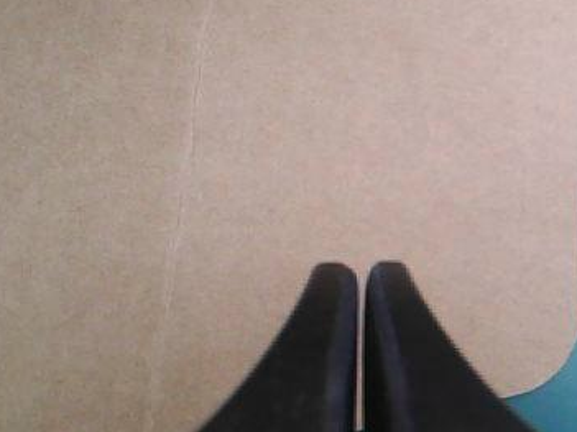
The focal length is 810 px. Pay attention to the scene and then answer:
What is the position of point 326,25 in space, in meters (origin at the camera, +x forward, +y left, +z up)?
(0.205, -0.010, 0.049)

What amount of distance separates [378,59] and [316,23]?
0.062 feet

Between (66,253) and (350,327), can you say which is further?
(66,253)

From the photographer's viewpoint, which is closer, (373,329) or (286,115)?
(373,329)

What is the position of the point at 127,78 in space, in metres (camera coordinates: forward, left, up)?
(0.208, 0.041, 0.035)

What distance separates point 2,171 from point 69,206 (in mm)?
19

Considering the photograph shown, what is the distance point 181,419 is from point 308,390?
0.118 m

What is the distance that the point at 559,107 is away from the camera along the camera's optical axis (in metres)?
0.198

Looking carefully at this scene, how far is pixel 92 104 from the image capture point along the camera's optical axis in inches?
8.19

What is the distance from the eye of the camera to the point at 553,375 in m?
0.193

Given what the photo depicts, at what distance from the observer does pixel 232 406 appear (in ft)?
0.277

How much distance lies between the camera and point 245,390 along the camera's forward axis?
0.088m

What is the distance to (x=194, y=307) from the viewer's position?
0.201 meters

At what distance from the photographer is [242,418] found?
82 mm

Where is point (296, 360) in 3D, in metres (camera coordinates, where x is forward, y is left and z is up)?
(0.092, -0.001, -0.016)

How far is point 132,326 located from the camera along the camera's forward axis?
0.202 m

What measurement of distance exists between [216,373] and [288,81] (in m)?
0.073

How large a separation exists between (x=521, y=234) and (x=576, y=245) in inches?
0.52

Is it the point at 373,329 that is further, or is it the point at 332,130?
the point at 332,130

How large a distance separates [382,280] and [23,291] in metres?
0.120

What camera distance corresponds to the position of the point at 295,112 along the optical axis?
203 millimetres
